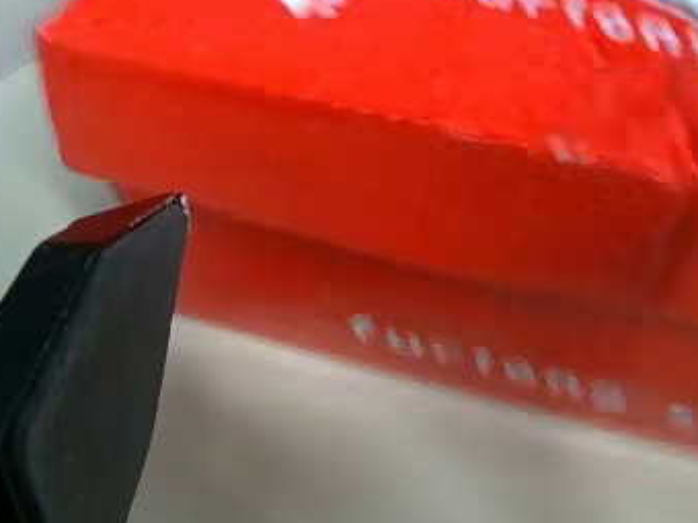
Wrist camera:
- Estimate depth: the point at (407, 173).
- 0.125 metres
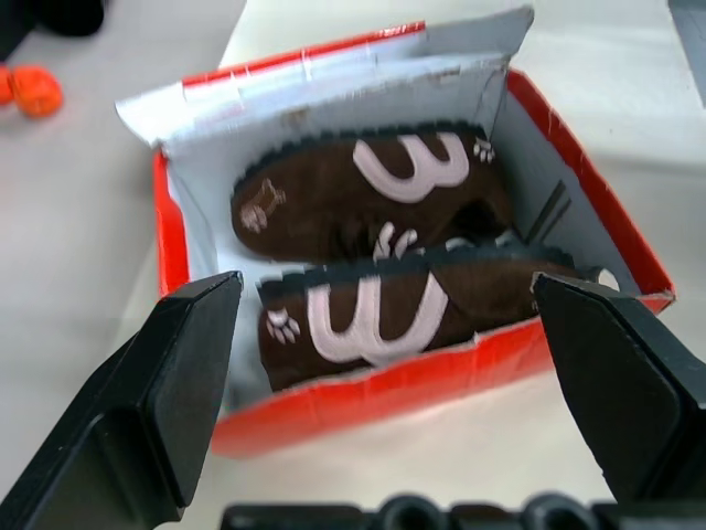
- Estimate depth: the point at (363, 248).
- 0.247 metres
